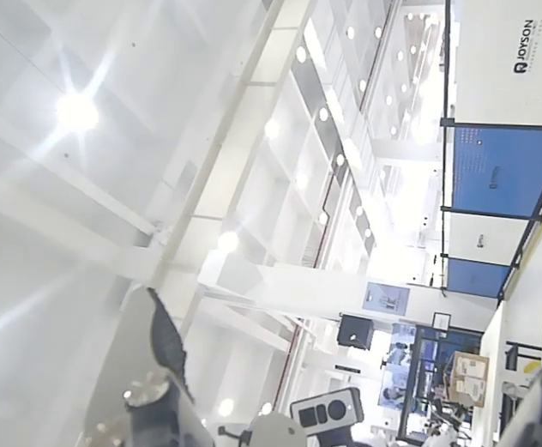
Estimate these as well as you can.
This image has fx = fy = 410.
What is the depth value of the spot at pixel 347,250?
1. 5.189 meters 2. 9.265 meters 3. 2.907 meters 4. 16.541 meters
2
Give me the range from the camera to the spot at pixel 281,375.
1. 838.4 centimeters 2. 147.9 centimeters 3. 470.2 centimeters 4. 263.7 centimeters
1
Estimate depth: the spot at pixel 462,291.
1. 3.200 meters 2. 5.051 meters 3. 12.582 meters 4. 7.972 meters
2
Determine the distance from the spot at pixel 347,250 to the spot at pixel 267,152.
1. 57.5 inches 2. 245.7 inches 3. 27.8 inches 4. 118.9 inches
4
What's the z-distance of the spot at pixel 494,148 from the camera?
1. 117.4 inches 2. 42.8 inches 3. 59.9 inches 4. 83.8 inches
1
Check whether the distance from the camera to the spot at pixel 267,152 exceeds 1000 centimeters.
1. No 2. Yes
1
